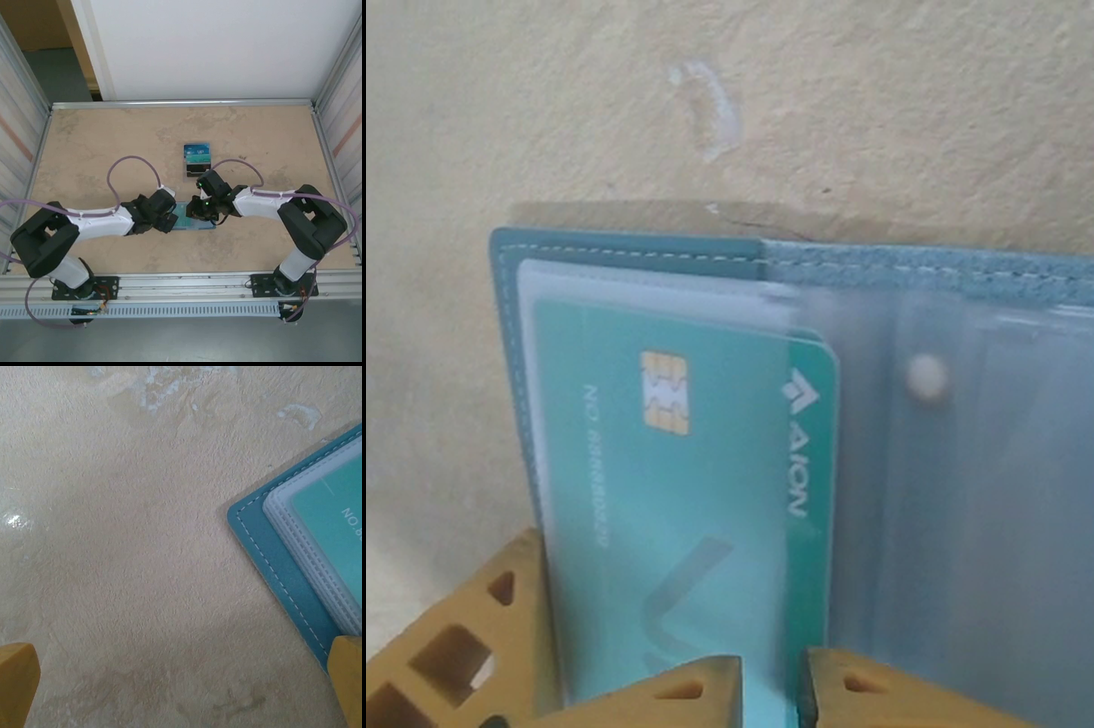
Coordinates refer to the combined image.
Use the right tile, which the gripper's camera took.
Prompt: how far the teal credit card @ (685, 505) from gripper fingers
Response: about 2.7 cm

